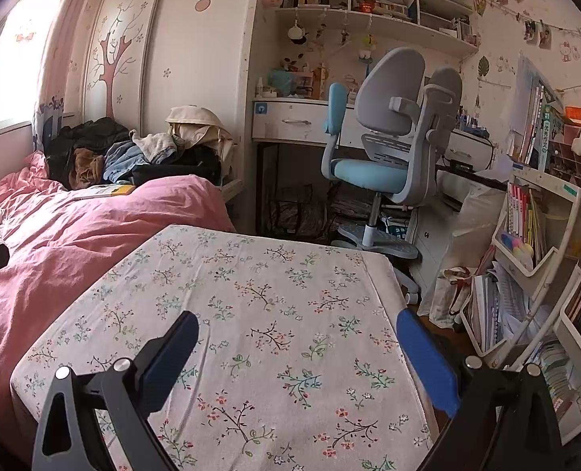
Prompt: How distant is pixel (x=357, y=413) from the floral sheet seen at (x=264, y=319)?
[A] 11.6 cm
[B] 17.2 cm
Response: B

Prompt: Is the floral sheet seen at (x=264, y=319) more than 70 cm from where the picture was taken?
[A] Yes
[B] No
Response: B

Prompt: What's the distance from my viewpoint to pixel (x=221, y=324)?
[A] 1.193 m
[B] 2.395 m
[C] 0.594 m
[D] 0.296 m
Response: D

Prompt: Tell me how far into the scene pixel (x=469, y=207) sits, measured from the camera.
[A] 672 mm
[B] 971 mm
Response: A

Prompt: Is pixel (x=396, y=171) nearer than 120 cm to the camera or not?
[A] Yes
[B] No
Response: A

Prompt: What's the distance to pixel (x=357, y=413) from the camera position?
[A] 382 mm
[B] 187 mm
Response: B

